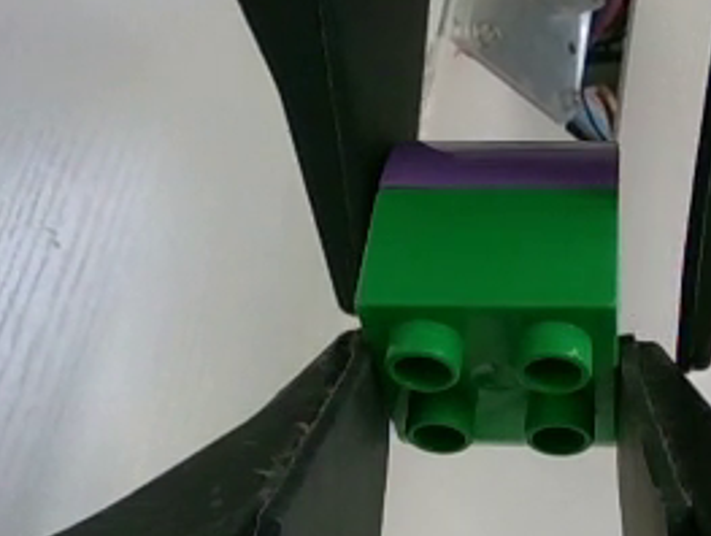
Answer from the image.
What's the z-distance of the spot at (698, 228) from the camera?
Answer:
130 mm
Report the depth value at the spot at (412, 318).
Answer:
131 mm
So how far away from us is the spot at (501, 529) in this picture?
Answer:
438 mm
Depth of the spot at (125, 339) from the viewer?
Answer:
342 mm
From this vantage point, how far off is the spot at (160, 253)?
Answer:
354 mm
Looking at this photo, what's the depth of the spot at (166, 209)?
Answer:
356 mm
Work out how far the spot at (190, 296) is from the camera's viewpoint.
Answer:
359 mm
